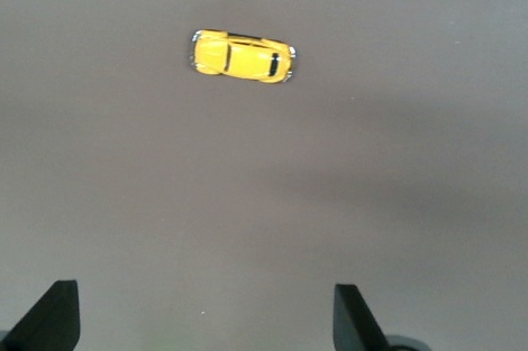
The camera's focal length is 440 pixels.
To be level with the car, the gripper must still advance 31.3 cm.
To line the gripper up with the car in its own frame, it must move 11.3 cm up.
